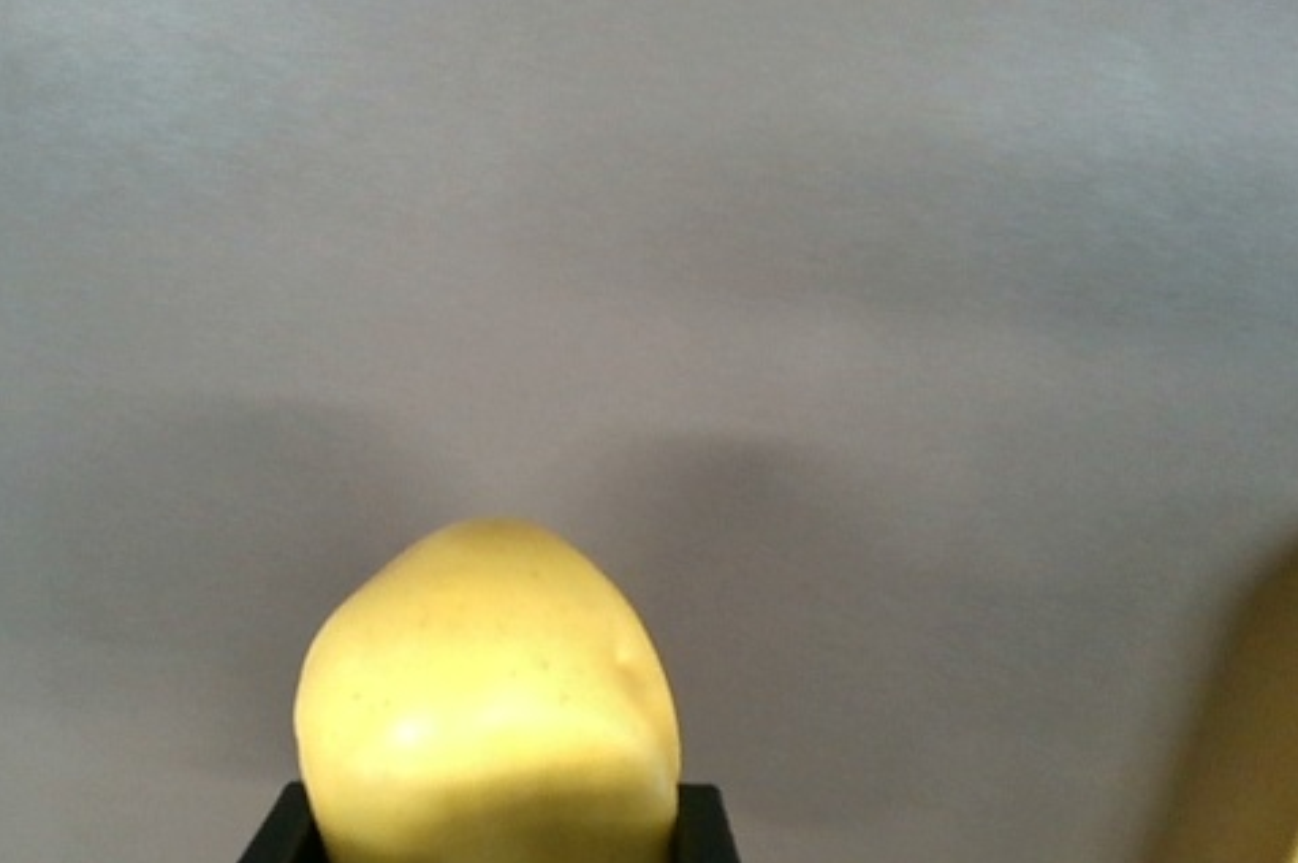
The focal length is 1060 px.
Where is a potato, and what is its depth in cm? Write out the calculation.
Pixel: (484, 706)
Edges: (319, 822), (672, 822)
Apparent size = 672 - 319 = 353 px
True size ≈ 4.6 cm
Depth = focal length · true size / apparent size = 1060 · 4.6 / 353 = 13.8 cm
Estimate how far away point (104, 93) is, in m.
0.206
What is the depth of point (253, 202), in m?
0.211
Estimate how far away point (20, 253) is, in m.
0.217
